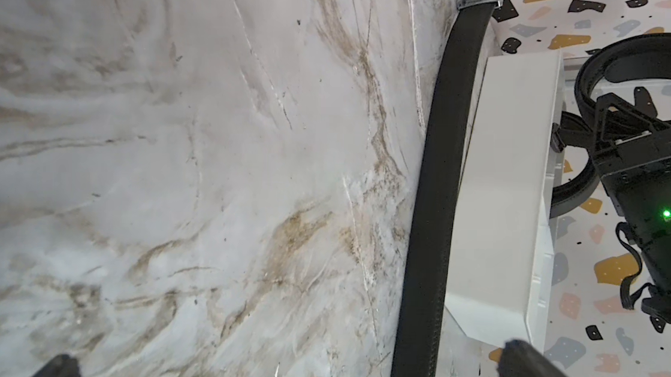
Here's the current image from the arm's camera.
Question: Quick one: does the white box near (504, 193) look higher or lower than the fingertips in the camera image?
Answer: higher

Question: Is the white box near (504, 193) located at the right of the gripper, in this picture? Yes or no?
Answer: yes

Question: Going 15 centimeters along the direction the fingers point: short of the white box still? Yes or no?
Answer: yes

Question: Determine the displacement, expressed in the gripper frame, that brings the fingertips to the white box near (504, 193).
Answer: right: 23.6 centimeters / down: 14.2 centimeters / forward: 28.6 centimeters

